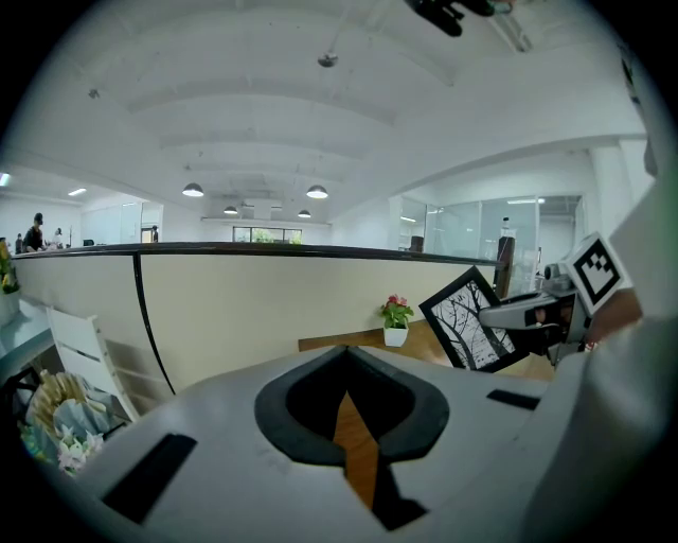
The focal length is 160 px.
### Find the distance between point (405, 155) and the camera.
2.46 m.

### Distance from camera: which is greater, point (236, 206) or point (400, 128)?
Point (236, 206).

### What's the distance to point (287, 230) from the camera position?
5.28 m.

